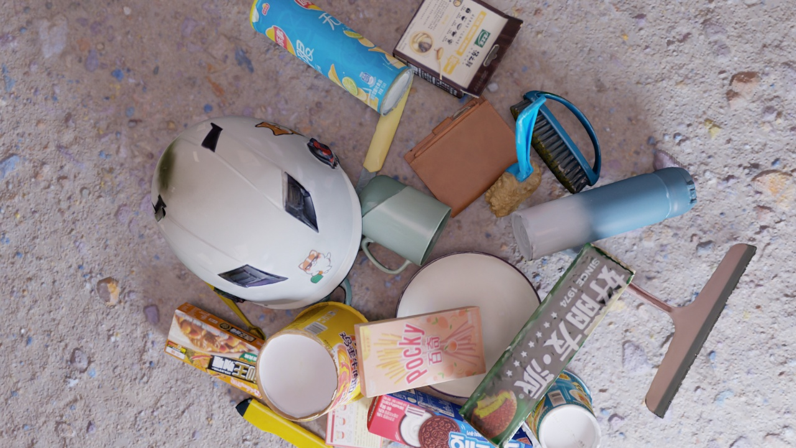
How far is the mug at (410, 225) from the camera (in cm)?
72.5
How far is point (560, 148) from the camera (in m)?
0.689
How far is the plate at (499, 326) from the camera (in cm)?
74.5
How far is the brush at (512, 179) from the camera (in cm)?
63.5
